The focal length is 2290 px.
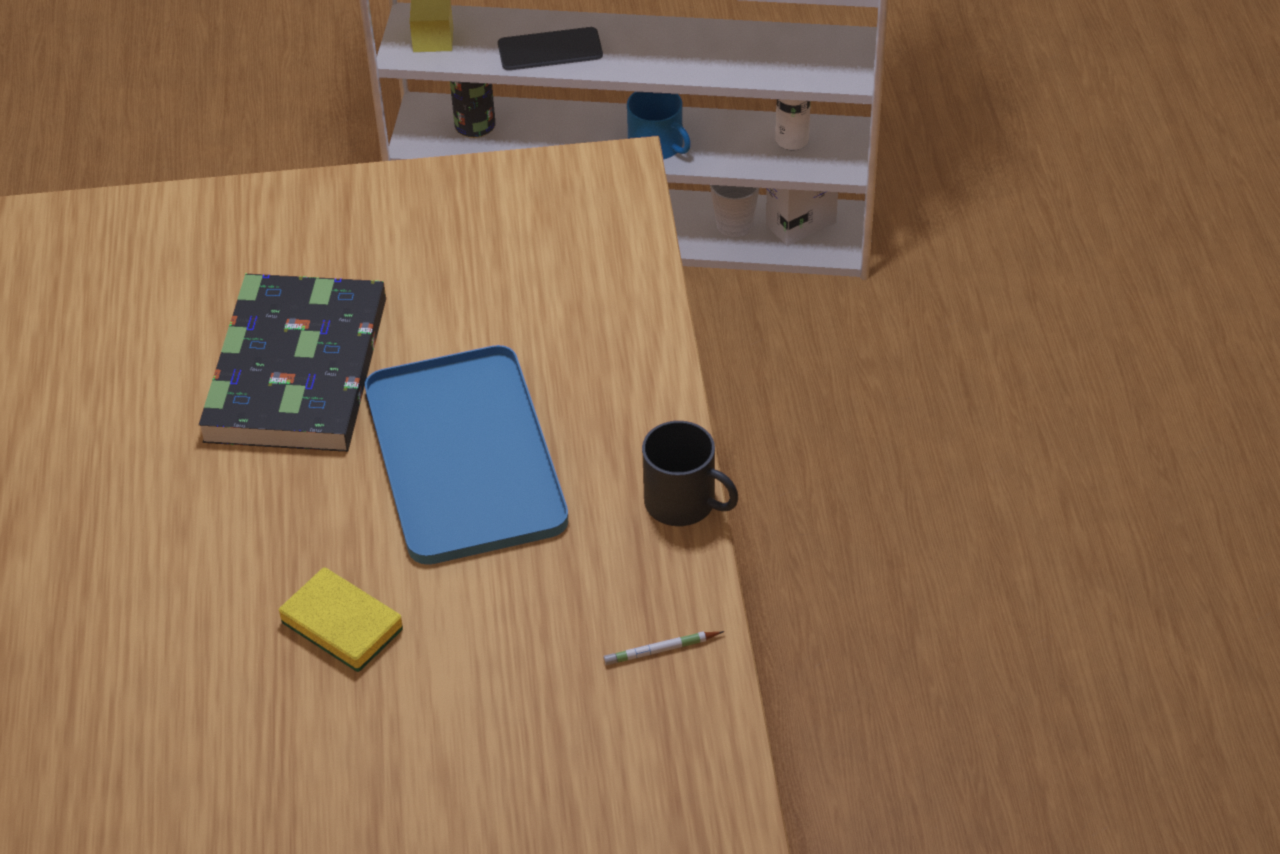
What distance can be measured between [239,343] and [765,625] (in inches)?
36.49

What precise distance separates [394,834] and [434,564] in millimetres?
342

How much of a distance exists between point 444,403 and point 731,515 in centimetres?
81.8

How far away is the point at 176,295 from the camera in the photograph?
9.125ft

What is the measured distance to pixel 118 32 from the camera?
13.671 ft

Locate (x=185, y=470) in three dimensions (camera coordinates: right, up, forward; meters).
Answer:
(-0.515, -0.049, 2.590)

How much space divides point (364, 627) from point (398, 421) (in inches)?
12.33

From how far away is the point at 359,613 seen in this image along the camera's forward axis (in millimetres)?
2416

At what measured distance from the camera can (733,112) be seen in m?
3.675

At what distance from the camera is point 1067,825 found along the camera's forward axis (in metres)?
2.996

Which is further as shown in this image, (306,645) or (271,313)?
(271,313)

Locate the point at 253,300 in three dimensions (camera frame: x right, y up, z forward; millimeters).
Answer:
(-461, 151, 2729)

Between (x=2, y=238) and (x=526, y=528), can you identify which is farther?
(x=2, y=238)

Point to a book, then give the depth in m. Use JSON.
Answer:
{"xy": [294, 363], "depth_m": 2.657}

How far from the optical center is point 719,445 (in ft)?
11.342

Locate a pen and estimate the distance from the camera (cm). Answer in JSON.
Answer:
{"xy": [659, 647], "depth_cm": 239.6}

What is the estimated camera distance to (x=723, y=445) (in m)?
3.457

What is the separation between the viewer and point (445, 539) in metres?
2.509

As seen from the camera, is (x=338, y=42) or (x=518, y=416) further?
(x=338, y=42)
